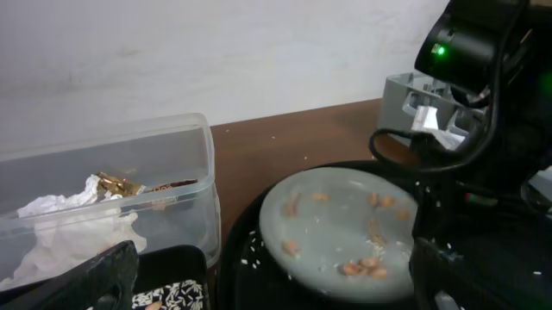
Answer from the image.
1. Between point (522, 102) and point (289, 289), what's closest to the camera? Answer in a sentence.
In this photo, of point (522, 102) and point (289, 289), the one closer to the camera is point (522, 102).
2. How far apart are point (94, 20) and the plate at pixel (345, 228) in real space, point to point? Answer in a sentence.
The plate at pixel (345, 228) lies at a distance from point (94, 20) of about 51.8 centimetres.
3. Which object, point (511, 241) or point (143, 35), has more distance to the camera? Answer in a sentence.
When point (511, 241) and point (143, 35) are compared by camera distance, the farther is point (143, 35).
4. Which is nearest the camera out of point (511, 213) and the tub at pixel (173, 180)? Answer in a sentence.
Checking point (511, 213) against the tub at pixel (173, 180), the one with less depth is point (511, 213).
